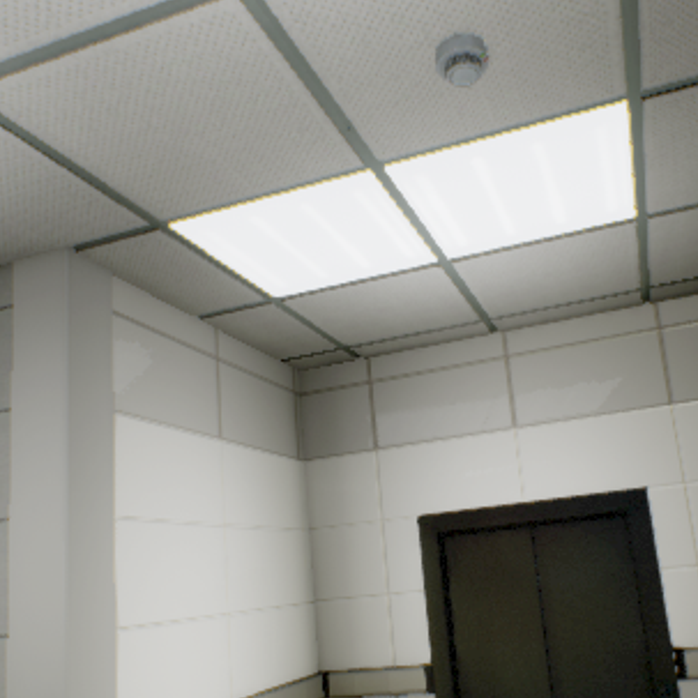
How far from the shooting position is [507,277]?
4.13m

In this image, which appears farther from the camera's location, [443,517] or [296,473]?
[296,473]

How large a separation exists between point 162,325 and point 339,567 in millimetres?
2099

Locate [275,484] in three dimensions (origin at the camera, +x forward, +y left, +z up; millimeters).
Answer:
(4874, 468, -920)

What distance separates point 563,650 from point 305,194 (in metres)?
3.22

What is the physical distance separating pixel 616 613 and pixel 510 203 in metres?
2.69

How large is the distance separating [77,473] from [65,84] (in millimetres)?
1574

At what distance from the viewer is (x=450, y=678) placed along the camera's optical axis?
450 cm

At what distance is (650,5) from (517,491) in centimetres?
314

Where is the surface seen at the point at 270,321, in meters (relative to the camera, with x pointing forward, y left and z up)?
(4.55, 0.45, 0.14)

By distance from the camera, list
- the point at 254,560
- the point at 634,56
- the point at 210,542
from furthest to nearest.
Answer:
the point at 254,560, the point at 210,542, the point at 634,56

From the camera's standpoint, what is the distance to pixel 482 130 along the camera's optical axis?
2.80 meters

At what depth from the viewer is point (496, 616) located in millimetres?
4621

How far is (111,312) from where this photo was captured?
3696mm

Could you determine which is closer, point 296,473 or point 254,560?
point 254,560

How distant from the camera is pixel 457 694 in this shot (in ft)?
14.8

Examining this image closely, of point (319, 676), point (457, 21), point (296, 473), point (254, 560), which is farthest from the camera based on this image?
point (296, 473)

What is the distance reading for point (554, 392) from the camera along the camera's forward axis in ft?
15.6

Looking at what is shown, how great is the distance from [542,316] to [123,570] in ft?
9.67

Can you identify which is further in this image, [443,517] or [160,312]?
[443,517]

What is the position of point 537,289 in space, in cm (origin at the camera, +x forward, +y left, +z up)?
(432, -113, 34)

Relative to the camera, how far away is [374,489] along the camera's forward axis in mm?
5084

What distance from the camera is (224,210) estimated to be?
3.29 m
